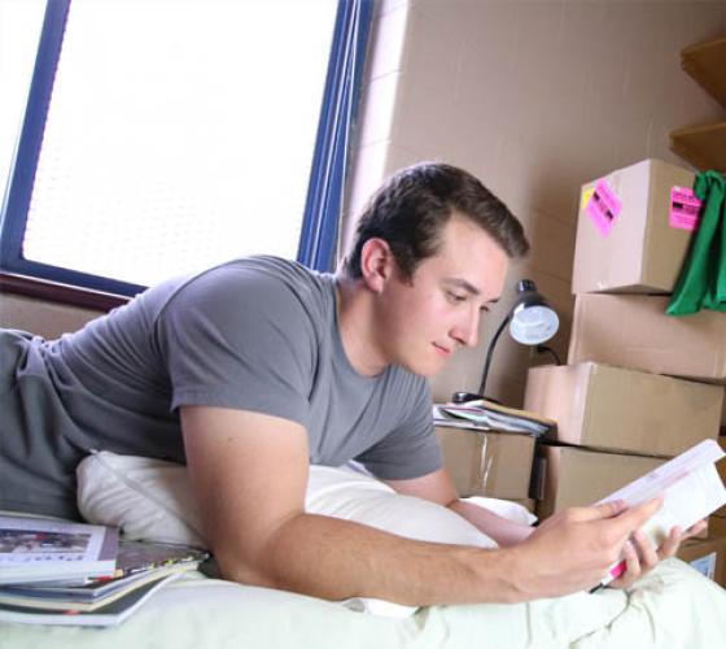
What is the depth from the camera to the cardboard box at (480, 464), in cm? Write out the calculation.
Edge pixels: (437, 437), (534, 448)
Actual span across the line of sight ~ 23.9 cm
Span in the image = sqrt((534 - 437)**2 + (448 - 437)**2) = 98 px
Focal length ~ 670 px
Depth = focal length * actual span / span in the image = 670 * 23.9 / 98 = 163.4 cm
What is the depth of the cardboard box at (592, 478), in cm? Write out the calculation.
Edge pixels: (542, 447), (662, 462)
Actual span across the line of sight ~ 31.3 cm
Span in the image = sqrt((662 - 542)**2 + (462 - 447)**2) = 121 px
Depth = focal length * actual span / span in the image = 670 * 31.3 / 121 = 173.3 cm
